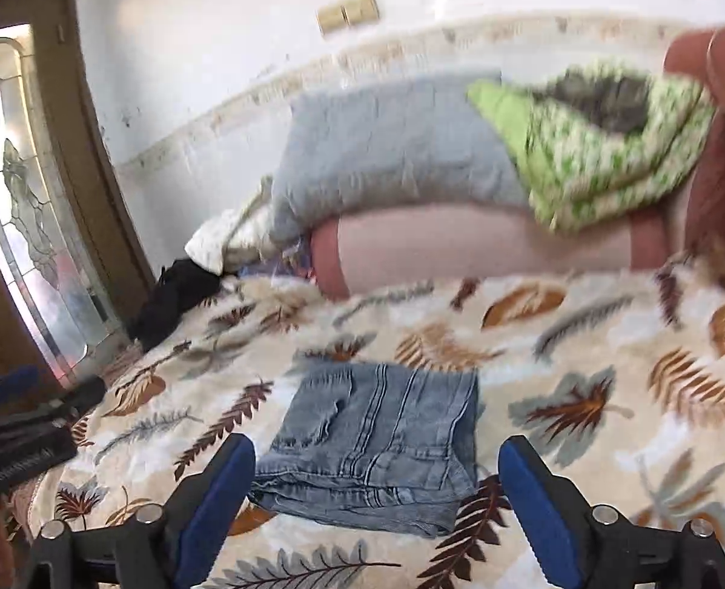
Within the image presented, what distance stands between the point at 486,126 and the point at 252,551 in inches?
30.89

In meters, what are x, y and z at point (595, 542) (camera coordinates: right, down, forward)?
(0.054, 0.056, 0.059)

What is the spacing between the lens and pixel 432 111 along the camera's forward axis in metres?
0.739

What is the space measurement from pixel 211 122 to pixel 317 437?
1.138 metres

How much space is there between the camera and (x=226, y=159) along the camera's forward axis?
1.145 m

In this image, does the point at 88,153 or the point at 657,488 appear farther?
the point at 88,153

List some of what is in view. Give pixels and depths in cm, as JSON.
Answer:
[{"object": "pants", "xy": [380, 447], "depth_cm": 35.0}]

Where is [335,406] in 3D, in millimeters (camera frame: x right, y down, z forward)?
(-32, 130, 419)

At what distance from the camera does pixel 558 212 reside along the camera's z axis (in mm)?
581

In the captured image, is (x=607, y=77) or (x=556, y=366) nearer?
(x=556, y=366)

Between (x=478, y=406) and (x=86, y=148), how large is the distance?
5.134ft

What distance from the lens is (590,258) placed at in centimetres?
63.2

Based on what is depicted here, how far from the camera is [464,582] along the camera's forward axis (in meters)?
0.227

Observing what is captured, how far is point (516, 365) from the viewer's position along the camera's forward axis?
1.519 ft

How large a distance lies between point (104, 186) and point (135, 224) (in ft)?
0.712

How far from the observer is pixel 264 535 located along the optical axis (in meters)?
0.314

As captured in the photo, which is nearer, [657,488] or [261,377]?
[657,488]

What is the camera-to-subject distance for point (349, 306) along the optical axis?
0.780m
